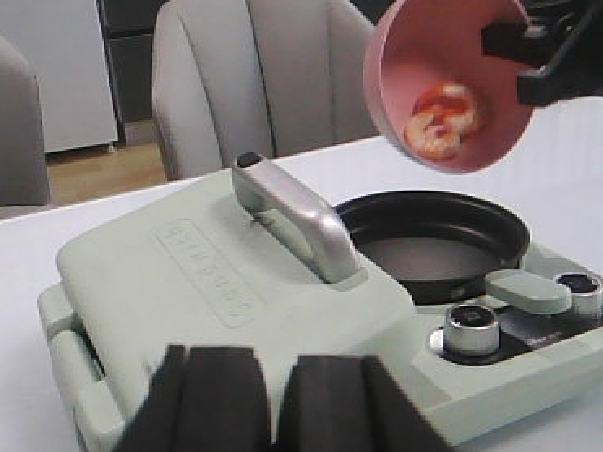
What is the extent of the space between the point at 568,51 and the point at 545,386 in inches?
7.92

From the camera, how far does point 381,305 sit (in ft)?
1.407

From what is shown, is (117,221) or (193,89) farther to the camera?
(193,89)

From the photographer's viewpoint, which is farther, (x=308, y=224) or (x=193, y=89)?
(x=193, y=89)

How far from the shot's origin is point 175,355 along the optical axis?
0.112m

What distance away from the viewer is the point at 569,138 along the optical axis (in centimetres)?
102.8

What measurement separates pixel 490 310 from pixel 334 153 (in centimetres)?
54.9

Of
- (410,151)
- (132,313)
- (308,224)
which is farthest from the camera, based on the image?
(410,151)

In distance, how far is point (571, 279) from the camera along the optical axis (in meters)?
0.531

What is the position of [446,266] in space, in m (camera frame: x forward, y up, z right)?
(0.604, -0.031, 0.109)

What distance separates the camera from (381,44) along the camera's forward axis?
0.517 meters

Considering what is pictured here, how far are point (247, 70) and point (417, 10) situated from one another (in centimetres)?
95.2

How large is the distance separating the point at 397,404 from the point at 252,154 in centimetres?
44.3

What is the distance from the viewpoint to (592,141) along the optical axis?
3.316 feet

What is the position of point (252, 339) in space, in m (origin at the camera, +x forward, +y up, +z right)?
(0.429, -0.061, -0.027)

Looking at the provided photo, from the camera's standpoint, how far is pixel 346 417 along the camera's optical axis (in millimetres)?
100

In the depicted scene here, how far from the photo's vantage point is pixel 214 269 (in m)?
0.492

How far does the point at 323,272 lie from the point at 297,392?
348 mm

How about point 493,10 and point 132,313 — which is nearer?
point 132,313

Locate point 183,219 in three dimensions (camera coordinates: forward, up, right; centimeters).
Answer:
(55.7, 0.5, -8.3)

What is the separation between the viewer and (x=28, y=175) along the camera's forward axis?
5.561 feet

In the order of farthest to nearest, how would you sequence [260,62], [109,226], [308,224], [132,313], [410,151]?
[260,62], [109,226], [410,151], [132,313], [308,224]

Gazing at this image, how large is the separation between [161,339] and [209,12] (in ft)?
3.574
